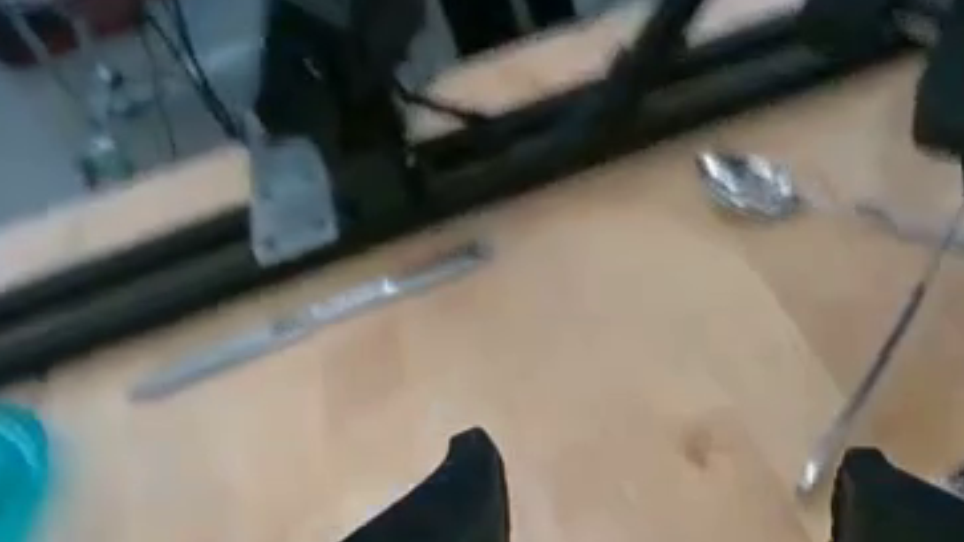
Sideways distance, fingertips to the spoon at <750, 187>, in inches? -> Right 2.7 in
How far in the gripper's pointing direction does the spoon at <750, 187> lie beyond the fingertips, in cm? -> Approx. 38.8 cm
